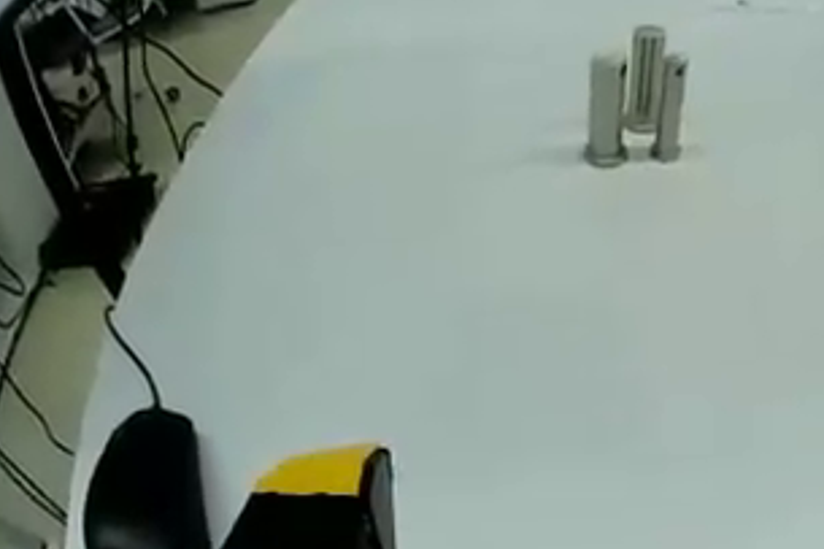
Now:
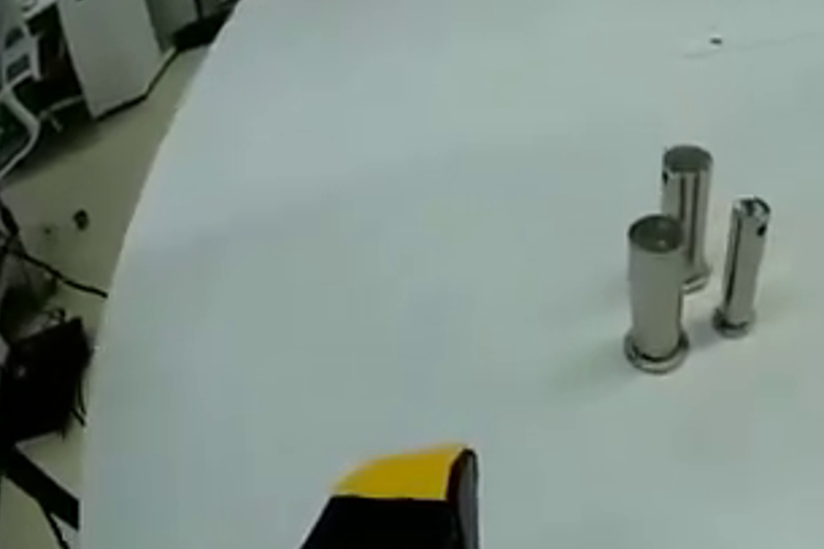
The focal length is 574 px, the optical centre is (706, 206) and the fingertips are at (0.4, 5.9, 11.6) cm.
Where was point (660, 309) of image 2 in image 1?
[606, 121]
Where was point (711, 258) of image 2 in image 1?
[655, 105]
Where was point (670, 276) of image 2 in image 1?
[615, 97]
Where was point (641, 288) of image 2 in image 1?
[596, 107]
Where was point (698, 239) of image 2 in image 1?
[652, 94]
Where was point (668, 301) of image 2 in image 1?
[612, 116]
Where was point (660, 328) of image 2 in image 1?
[605, 135]
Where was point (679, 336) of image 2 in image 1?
[619, 147]
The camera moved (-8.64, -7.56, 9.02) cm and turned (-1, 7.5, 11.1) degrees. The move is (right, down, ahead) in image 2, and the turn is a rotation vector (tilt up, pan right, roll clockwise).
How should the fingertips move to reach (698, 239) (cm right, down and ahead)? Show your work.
Same point in image 1: (652, 94)
Lens distortion: small
Corrected for the turn = (652, 94) rotated by (1, -7.5, -11.1) degrees = (553, 101)
Shift in x = 553 − 698 = -145 px
Pixels from centre = 553 − 706 = -153 px
Depth = (focal length × move right − pixels from centre × move ahead) ÷ shift = (574 × (-8.64) − (-153) × 9.02) ÷ (-145) = (-4959.36 − (-1380.06)) ÷ (-145) = -3579.3 ÷ (-145) = 24.7 cm
Right of the camera = (x − centre x) × depth ÷ focal length = (698 − 706) × 24.7 ÷ 574 = -0.3 cm
Down from the camera = (y − centre y) × depth ÷ focal length = (239 − 206) × 24.7 ÷ 574 = 1.4 cm
From the fingertips = (right, down, depth) − fingertips = (-0.3, 1.4, 24.7) − (0.4, 5.9, 11.6) = (-0.7, -4.5, 13.1) cm
Would the fingertips close on that exact spot? no
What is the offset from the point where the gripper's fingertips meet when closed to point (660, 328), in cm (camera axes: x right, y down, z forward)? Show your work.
Same point in image 1: (605, 135)
Lens distortion: small
Corrected for the turn = (605, 135) rotated by (1, -7.5, -11.1) degrees = (512, 151)
Shift in y = 151 − 328 = -177 px
Pixels from centre = 151 − 206 = -55 px
Depth = (focal length × move down − pixels from centre × move ahead) ÷ shift = (574 × (-7.56) − (-55) × 9.02) ÷ (-177) = (-4339.44 − (-496.1)) ÷ (-177) = -3843.34 ÷ (-177) = 21.7 cm
Right of the camera = (x − centre x) × depth ÷ focal length = (660 − 706) × 21.7 ÷ 574 = -1.7 cm
Down from the camera = (y − centre y) × depth ÷ focal length = (328 − 206) × 21.7 ÷ 574 = 4.6 cm
From the fingertips = (right, down, depth) − fingertips = (-1.7, 4.6, 21.7) − (0.4, 5.9, 11.6) = (-2.1, -1.3, 10.1) cm
Would the fingertips close on that exact spot? no
